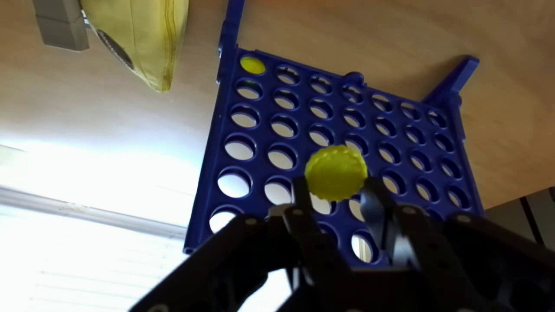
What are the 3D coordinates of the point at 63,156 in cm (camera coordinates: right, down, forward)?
(-41.6, -0.4, 61.1)

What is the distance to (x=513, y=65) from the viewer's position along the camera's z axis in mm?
362

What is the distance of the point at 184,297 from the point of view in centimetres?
8.4

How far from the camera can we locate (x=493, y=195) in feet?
2.029

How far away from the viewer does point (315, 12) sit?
1.063ft

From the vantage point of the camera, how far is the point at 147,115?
48.4 cm

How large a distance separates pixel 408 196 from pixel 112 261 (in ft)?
1.925

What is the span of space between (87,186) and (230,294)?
681 mm

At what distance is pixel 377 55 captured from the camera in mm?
364

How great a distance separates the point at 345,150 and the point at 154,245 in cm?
61.7

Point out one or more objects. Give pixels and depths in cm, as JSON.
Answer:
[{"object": "yellow disc", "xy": [335, 170], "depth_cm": 16.3}, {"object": "upright blue rack", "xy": [262, 137], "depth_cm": 24.9}]

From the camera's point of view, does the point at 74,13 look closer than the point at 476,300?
No

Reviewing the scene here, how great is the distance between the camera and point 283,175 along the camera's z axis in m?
0.236

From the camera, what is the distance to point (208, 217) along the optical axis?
0.659ft

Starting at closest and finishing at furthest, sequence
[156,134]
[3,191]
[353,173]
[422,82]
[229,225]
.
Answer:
[229,225] → [353,173] → [422,82] → [156,134] → [3,191]

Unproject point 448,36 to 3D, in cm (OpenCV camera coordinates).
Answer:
(18.0, -12.9, 33.7)

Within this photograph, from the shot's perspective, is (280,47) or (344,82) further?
(280,47)

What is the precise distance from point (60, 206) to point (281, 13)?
0.576 meters
